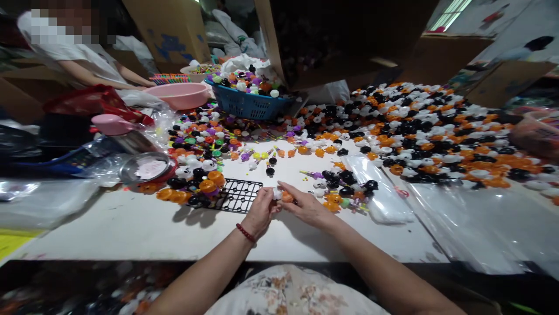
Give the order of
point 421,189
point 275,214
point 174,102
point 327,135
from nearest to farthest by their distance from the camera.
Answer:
1. point 275,214
2. point 421,189
3. point 327,135
4. point 174,102

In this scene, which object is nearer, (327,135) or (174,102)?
(327,135)

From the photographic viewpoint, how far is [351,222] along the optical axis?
388mm

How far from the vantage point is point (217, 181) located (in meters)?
0.350

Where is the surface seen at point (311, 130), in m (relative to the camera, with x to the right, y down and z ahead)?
(0.174, -0.179, 0.670)

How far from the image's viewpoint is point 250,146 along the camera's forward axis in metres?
0.599

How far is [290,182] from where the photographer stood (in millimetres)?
483

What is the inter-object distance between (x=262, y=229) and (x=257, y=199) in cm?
9.1

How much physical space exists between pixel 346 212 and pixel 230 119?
626 mm

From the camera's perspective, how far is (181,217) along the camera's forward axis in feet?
1.235

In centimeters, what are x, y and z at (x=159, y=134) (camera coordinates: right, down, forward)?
(-49.1, -13.2, 58.4)

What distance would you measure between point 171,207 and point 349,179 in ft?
1.855

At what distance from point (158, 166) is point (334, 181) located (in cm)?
59.1

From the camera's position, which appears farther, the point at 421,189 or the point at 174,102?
the point at 174,102

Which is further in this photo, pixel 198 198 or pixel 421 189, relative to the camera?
pixel 421 189

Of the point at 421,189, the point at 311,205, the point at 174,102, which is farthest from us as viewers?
the point at 174,102

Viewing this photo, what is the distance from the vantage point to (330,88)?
2.469 ft

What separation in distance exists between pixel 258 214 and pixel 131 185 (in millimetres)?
427

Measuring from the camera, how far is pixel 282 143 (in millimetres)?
638

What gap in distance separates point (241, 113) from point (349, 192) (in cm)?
55.9

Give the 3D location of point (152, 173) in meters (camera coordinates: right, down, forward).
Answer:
(-0.402, 0.068, 0.454)

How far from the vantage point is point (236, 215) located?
0.386m

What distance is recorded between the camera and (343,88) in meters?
0.770
